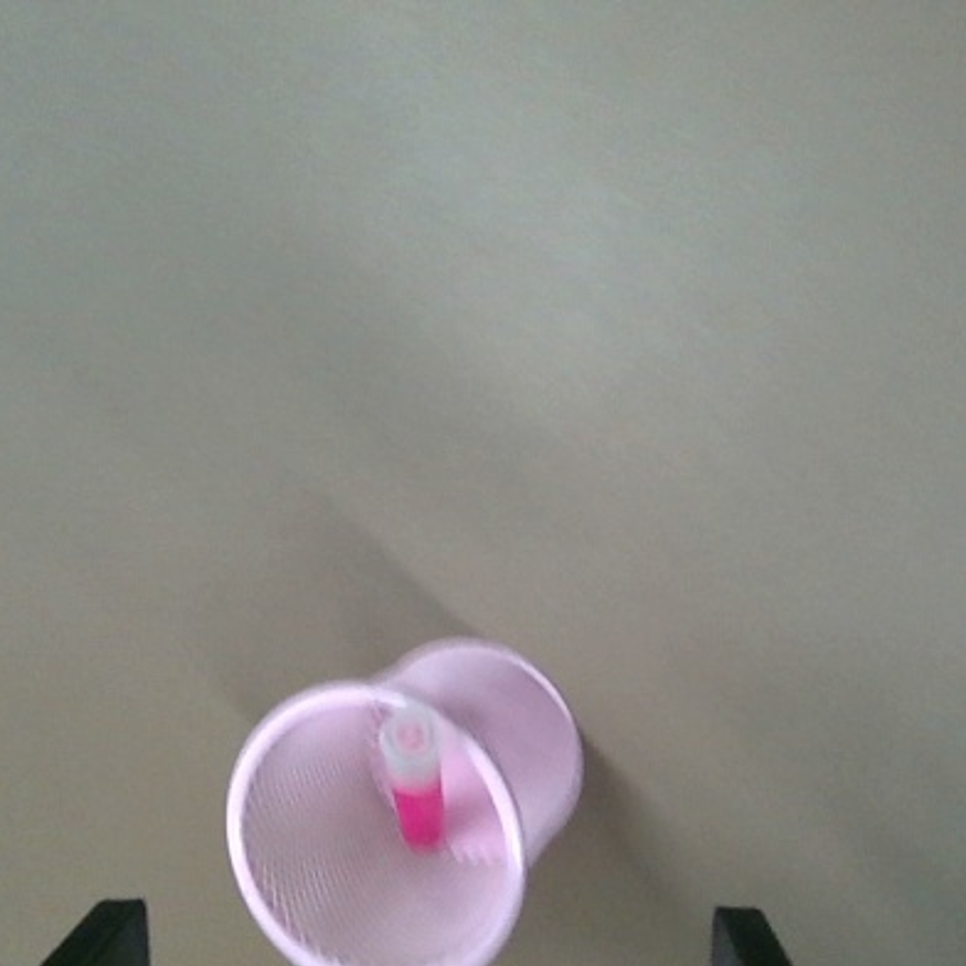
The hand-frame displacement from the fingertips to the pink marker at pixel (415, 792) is 1.1 centimetres to the left, 0.0 centimetres up and 10.2 centimetres forward.
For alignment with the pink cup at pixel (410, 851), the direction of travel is left.
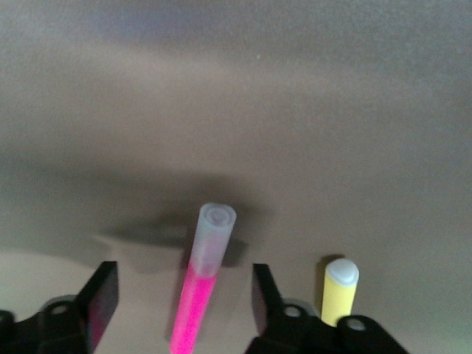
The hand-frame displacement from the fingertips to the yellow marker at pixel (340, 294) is 7.9 centimetres to the right, 0.3 centimetres down and 0.1 centimetres forward.
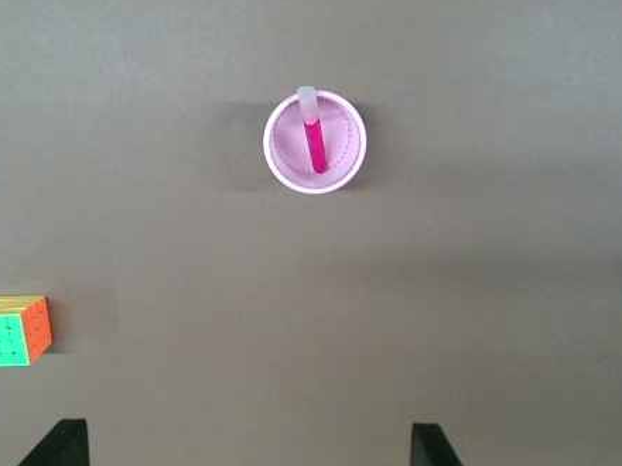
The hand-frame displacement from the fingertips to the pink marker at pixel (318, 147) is 4.3 centimetres to the right, 12.7 centimetres up and 36.8 centimetres forward.
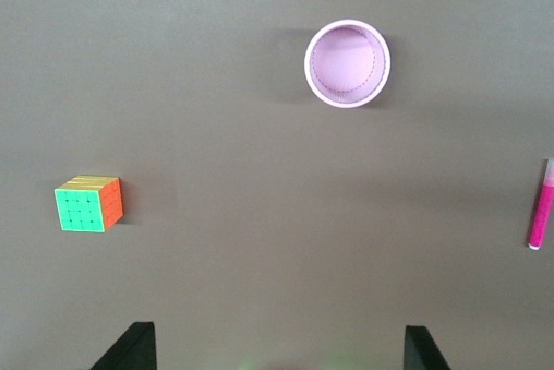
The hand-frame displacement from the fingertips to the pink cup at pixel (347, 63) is 6.1 centimetres to the right, 18.8 centimetres up and 37.9 centimetres forward.
